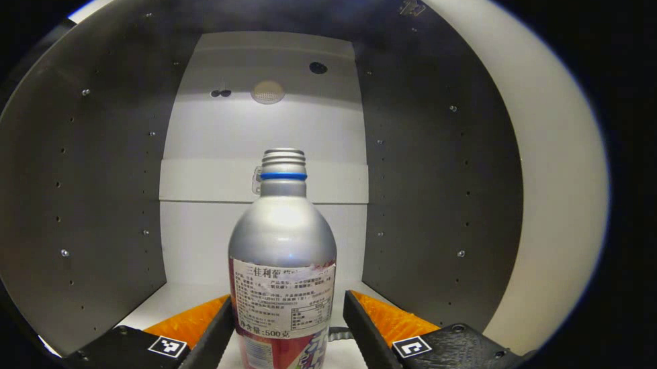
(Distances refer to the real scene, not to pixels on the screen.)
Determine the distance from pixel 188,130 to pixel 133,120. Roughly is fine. about 10 cm
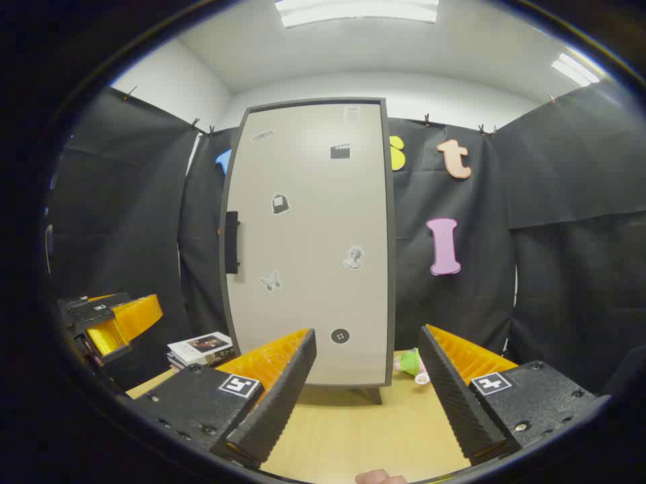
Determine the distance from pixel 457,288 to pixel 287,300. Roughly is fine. about 96 cm
